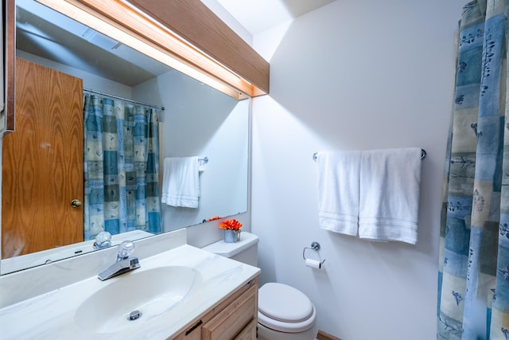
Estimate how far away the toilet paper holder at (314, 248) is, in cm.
154.6
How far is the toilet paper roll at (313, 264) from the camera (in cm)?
147.8
